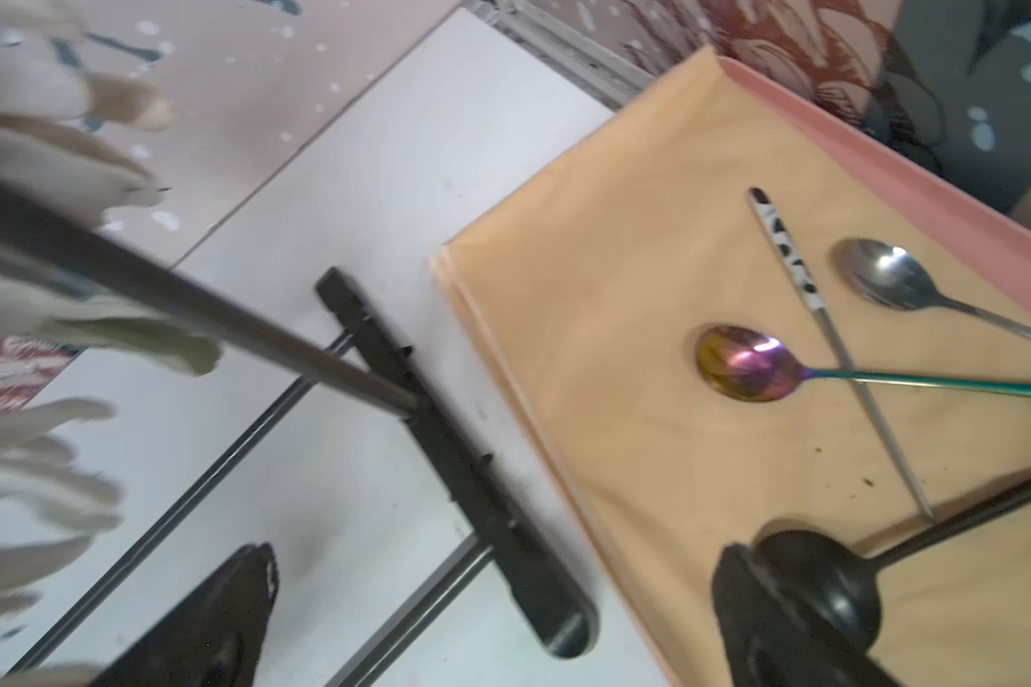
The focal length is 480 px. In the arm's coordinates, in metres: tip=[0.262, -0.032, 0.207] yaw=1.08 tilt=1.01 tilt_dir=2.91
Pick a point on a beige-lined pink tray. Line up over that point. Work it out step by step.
Beige-lined pink tray: at (615, 240)
Going straight down, the gripper lands at: (627, 572)
Gap right in the image ≈ 0.016 m, ignoring height (the point only appears left of the landing spot because of the viewpoint)
Gap up in the image ≈ 0.189 m
Image right, in the arm's axes = (cos(yaw), sin(yaw)) = (cos(1.08), sin(1.08)) = (0.471, 0.882)
Image up, in the arm's axes = (-sin(yaw), cos(yaw)) = (-0.882, 0.471)
Move = gap right · image right + gap up · image up = 0.016 · (0.471, 0.882) + 0.189 · (-0.882, 0.471) = (-0.159, 0.103) m
Target = tip + move = (0.262, -0.032) + (-0.159, 0.103) = (0.103, 0.071) m
Length of the move = √((-0.159)² + 0.103²) = 0.189 m
Already lined up (within 0.02 m)? 0.189 ≥ 0.02, so no
